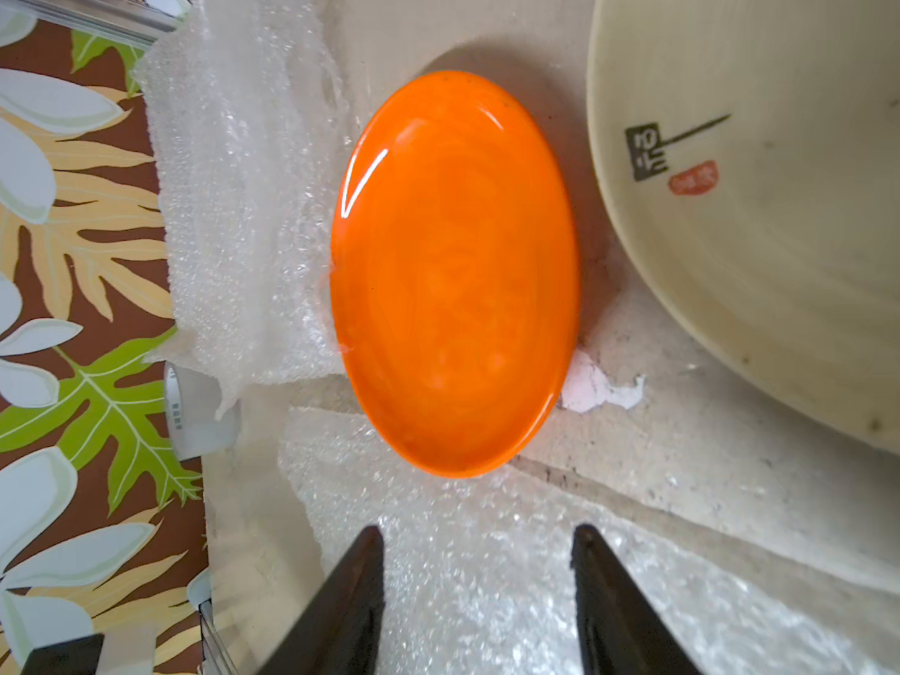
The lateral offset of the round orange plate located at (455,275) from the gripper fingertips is 0.009 metres left.
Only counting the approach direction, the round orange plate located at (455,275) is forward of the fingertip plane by 0.107 metres.
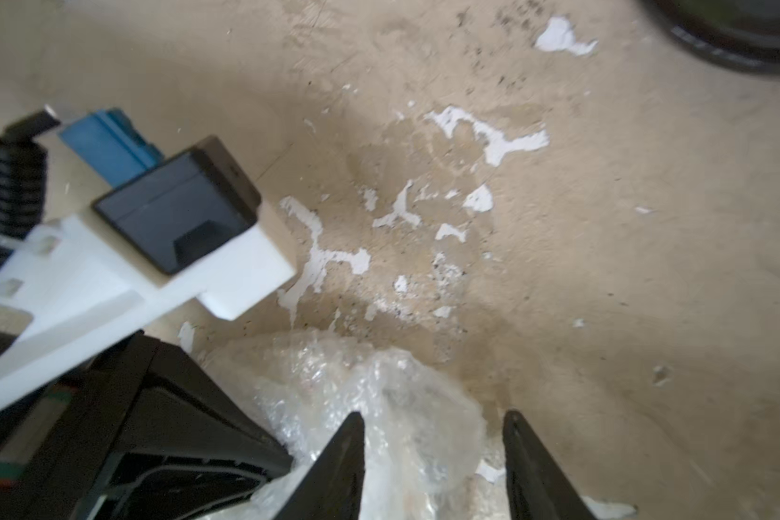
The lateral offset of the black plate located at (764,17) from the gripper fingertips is 0.156 metres right.
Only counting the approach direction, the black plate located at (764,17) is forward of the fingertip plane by 0.118 metres.
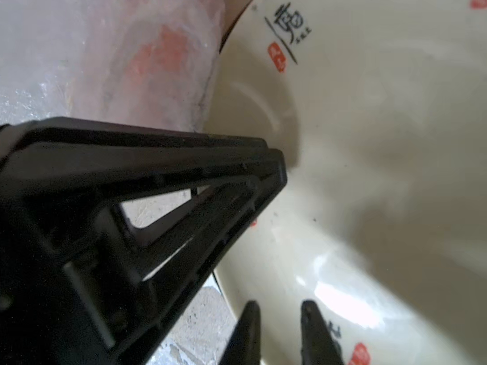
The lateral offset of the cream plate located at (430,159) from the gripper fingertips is 0.047 metres right.
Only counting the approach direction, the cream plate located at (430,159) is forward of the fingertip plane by 0.021 metres.
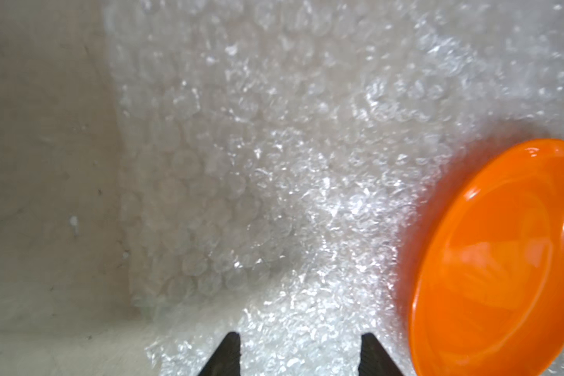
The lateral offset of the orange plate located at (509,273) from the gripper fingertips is 0.131 metres right.
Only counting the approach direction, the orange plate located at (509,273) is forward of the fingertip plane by 0.063 metres.
